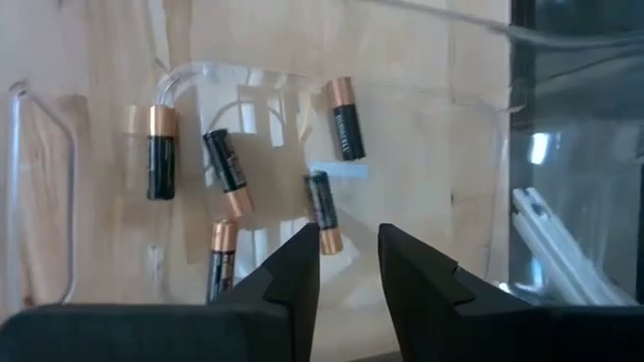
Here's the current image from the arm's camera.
Q: Grasp planning: width of the black-and-silver battery at <340, 96> in mm? Roughly is fine. Number only.
A: 15
Q: Check the length of the black-and-silver battery at <340, 96>. [mm] Roughly is fine. Number only.
A: 52
